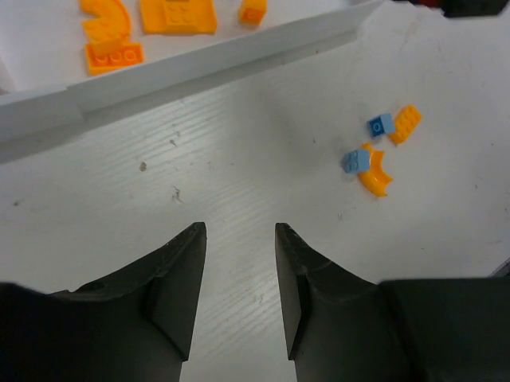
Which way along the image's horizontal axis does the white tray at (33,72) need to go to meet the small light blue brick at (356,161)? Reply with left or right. right
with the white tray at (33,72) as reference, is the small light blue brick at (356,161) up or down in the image down
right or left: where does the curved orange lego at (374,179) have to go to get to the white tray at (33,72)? left
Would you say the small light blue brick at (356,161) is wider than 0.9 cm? yes
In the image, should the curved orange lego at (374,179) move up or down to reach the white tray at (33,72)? up
